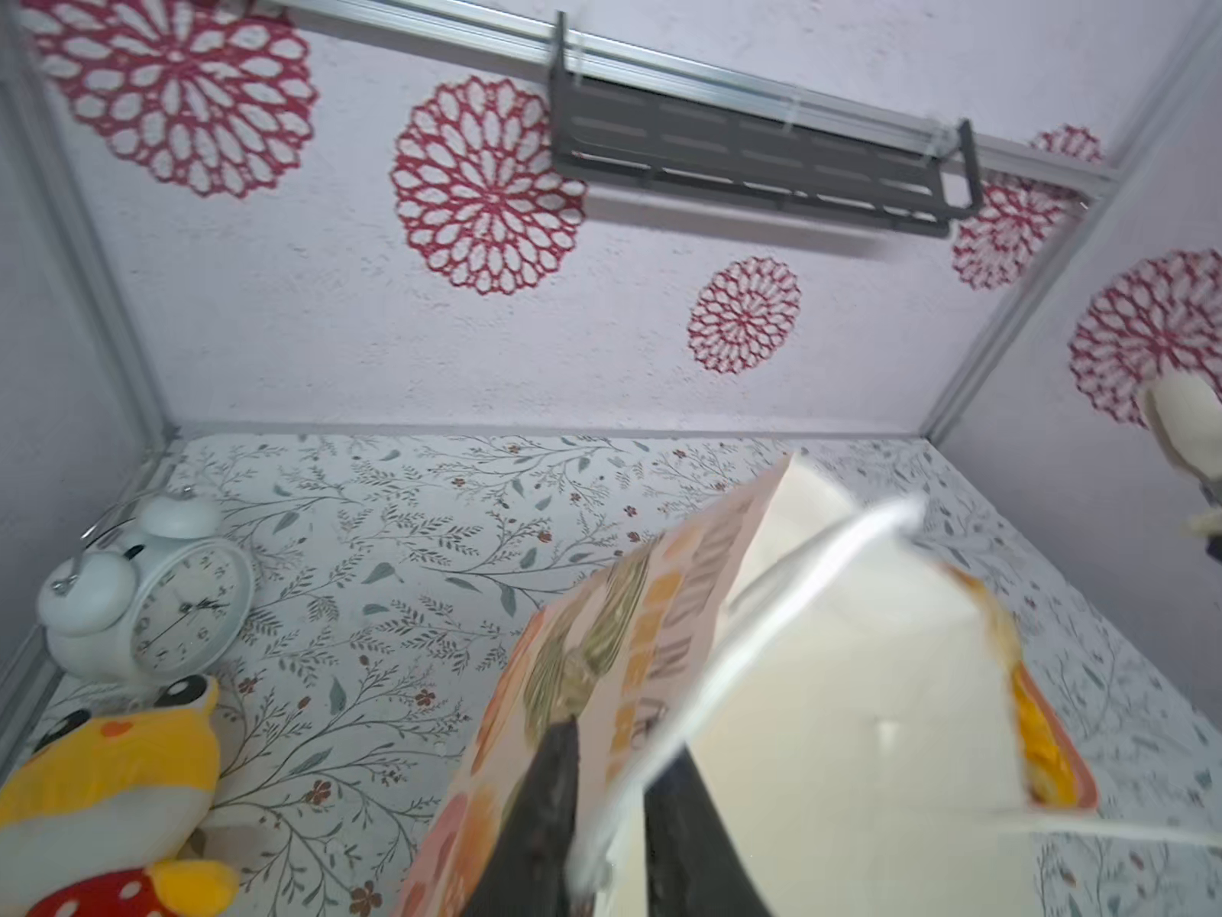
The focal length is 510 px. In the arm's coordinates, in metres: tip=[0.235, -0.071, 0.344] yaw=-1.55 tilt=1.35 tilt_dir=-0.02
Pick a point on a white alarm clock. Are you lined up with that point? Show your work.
White alarm clock: pixel (153, 587)
Spot straight below the gripper: (607, 751)
Gap right in the image ≈ -0.265 m
Gap up in the image ≈ 0.177 m
Image right, in the arm's axes = (cos(yaw), sin(yaw)) = (cos(-1.55), sin(-1.55)) = (0.021, -1.000)
Image up, in the arm's axes = (-sin(yaw), cos(yaw)) = (1.000, 0.021)
Move = gap right × image right + gap up × image up = -0.265 × (0.021, -1.000) + 0.177 × (1.000, 0.021) = (0.171, 0.269) m
Goal = tip + move = (0.235, -0.071) + (0.171, 0.269) = (0.406, 0.198) m
Distance to move = √(0.171² + 0.269²) = 0.319 m
Lined up (within 0.02 m)? 0.319 ≥ 0.02, so no
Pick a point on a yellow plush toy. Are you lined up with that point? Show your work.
Yellow plush toy: pixel (104, 777)
Spot straight below the gripper: (607, 751)
Gap right in the image ≈ -0.237 m
Gap up in the image ≈ 0.077 m (measured in the arm's xy plane; from this camera angle, the point appears below the landing spot)
Image right, in the arm's axes = (cos(yaw), sin(yaw)) = (cos(-1.55), sin(-1.55)) = (0.021, -1.000)
Image up, in the arm's axes = (-sin(yaw), cos(yaw)) = (1.000, 0.021)
Move = gap right × image right + gap up × image up = -0.237 × (0.021, -1.000) + 0.077 × (1.000, 0.021) = (0.072, 0.239) m
Goal = tip + move = (0.235, -0.071) + (0.072, 0.239) = (0.307, 0.168) m
Distance to move = √(0.072² + 0.239²) = 0.250 m
Lined up (within 0.02 m)? 0.250 ≥ 0.02, so no
